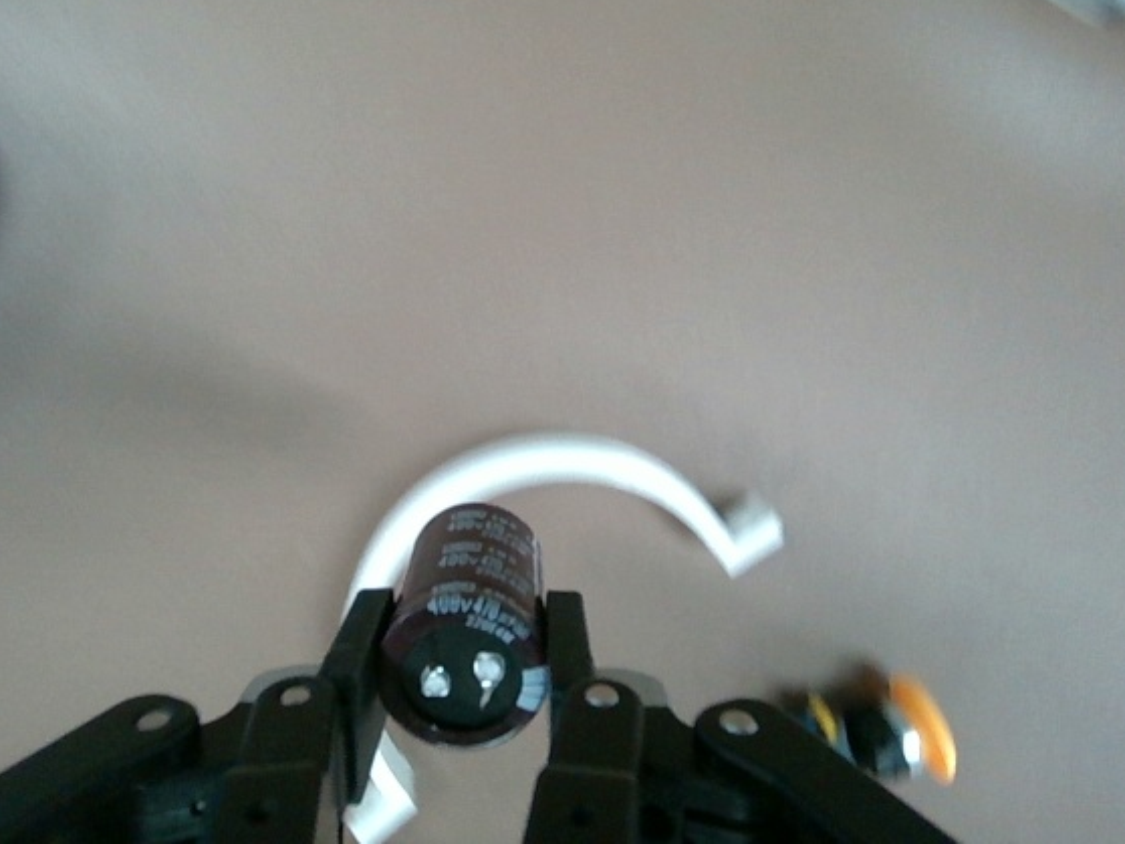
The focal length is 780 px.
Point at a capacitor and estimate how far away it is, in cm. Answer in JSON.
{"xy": [466, 673], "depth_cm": 13.4}
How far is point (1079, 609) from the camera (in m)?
0.341
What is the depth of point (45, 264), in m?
0.284
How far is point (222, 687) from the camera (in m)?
0.302
